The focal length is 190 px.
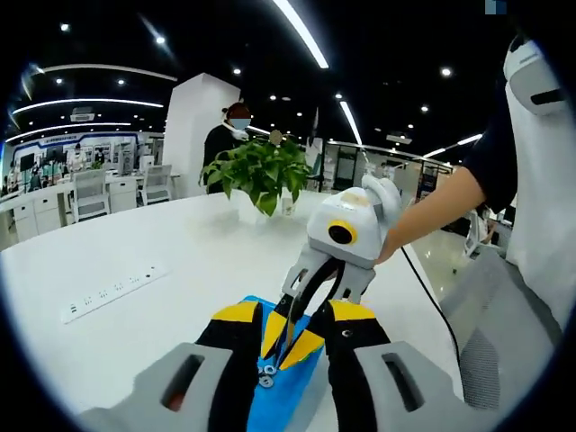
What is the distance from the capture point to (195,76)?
2.481 meters

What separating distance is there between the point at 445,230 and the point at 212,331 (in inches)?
237.37

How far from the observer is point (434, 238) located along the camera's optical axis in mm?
3504

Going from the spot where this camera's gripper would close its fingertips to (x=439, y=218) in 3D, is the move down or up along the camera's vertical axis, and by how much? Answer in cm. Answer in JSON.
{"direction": "up", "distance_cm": 5.7}

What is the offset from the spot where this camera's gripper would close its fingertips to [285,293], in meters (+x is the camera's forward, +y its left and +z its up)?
(0.063, 0.009, -0.018)

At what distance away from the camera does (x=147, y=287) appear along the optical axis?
0.268m

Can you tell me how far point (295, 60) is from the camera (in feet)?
7.882

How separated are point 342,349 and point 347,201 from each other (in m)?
0.121

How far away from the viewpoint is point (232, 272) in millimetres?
388

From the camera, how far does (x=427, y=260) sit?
2473 mm

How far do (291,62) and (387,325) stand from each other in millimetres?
3598

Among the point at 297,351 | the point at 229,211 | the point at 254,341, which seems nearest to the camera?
the point at 254,341

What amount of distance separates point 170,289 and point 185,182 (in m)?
2.906

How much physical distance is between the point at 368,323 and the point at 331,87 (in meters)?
4.240

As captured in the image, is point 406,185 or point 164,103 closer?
point 164,103

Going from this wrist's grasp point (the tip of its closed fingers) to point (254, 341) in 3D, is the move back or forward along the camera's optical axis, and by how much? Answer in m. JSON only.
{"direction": "back", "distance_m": 0.044}

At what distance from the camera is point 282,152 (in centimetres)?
64.8

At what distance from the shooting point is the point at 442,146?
13.457 feet

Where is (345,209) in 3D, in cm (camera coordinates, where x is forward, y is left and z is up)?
(15.3, -4.4, 0.6)

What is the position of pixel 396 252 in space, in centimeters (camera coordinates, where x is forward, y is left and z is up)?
(57.8, -36.3, -12.3)

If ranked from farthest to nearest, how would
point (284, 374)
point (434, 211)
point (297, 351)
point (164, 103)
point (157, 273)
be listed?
point (164, 103), point (157, 273), point (434, 211), point (284, 374), point (297, 351)

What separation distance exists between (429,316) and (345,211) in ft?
1.077

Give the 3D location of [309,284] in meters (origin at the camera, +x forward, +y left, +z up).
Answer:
(0.183, -0.018, -0.068)

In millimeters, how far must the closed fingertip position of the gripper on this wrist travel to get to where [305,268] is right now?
79

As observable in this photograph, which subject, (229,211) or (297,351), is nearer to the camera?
(297,351)

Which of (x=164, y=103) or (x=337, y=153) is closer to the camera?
(x=164, y=103)

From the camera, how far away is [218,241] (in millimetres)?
523
